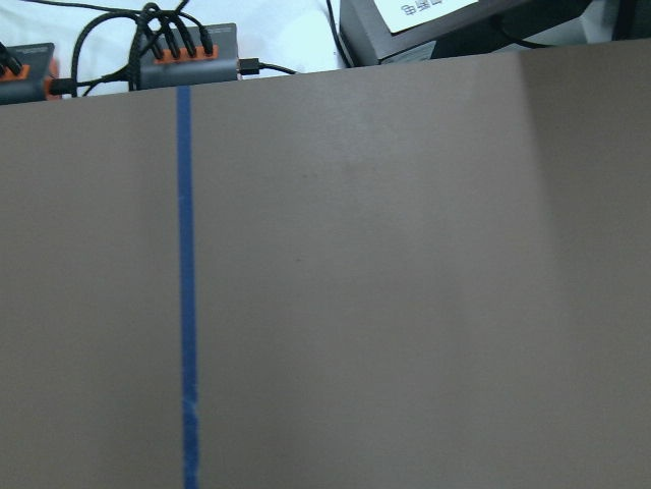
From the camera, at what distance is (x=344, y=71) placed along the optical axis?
0.355m

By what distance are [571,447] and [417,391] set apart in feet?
0.347

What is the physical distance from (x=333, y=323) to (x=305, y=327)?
19mm

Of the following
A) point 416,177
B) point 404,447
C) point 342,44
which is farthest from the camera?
point 342,44

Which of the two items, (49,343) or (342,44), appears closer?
(49,343)

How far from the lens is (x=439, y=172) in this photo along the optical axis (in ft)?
1.114

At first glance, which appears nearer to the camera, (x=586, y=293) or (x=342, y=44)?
(x=586, y=293)

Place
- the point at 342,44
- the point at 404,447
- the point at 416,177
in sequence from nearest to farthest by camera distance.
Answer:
the point at 404,447 → the point at 416,177 → the point at 342,44

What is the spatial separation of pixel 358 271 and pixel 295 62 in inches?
9.67

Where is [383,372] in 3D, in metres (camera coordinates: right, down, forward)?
(0.038, 0.087, 0.317)

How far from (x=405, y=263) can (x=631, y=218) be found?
16.3 cm

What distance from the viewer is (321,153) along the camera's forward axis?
1.128 ft

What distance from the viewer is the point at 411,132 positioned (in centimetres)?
34.5

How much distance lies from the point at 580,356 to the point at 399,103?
217mm

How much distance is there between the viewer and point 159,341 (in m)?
0.323

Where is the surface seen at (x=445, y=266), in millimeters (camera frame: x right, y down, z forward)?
(82, 16, 327)

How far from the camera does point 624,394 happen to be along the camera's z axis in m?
0.312

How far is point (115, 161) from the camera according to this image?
34.5 cm

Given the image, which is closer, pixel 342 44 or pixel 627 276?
pixel 627 276

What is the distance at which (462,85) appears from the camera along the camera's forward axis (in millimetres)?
350

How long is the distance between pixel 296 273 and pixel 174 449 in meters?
0.142

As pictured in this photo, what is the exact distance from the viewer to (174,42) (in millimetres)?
398

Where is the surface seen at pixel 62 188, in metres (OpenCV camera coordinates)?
(-0.193, -0.039, 0.343)
